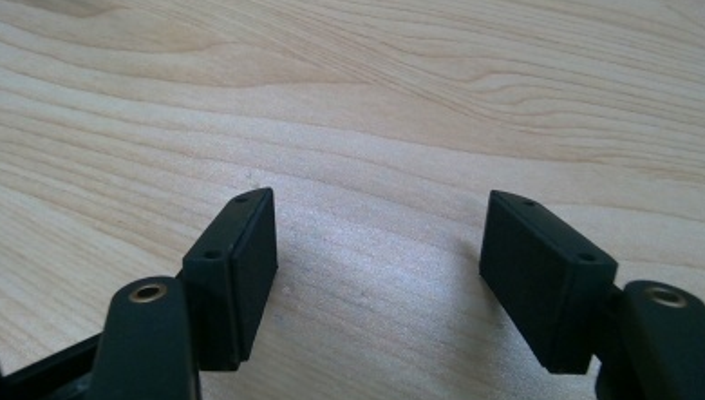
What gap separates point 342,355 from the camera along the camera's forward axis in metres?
0.096

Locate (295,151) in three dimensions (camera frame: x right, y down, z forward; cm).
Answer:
(-1.8, -1.6, 12.7)

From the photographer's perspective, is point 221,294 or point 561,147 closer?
point 221,294

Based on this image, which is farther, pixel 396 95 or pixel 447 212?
pixel 396 95

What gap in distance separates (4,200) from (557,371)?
0.153 meters

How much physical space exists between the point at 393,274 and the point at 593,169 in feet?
0.246

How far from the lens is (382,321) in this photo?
0.331ft

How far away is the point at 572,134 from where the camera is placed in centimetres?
13.3

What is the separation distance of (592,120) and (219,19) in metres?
0.146

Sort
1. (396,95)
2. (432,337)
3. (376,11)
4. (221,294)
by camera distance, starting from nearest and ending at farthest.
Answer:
(221,294), (432,337), (396,95), (376,11)

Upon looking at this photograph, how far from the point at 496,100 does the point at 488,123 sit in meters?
0.012

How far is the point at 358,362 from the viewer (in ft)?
0.314

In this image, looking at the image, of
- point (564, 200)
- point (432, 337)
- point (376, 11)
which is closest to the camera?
point (432, 337)

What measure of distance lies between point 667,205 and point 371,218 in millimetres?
91

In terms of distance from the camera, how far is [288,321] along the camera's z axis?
0.329 feet

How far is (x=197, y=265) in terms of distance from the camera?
6.6 cm

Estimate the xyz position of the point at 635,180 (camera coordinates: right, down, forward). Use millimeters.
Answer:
(89, -6, 124)

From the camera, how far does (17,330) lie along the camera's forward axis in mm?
98

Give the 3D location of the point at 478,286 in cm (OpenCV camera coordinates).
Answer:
(3.4, 2.3, 10.6)

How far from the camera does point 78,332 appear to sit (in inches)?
3.88

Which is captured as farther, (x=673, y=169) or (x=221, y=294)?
(x=673, y=169)

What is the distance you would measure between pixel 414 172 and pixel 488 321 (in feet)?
0.159

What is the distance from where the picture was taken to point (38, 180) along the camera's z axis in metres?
0.121
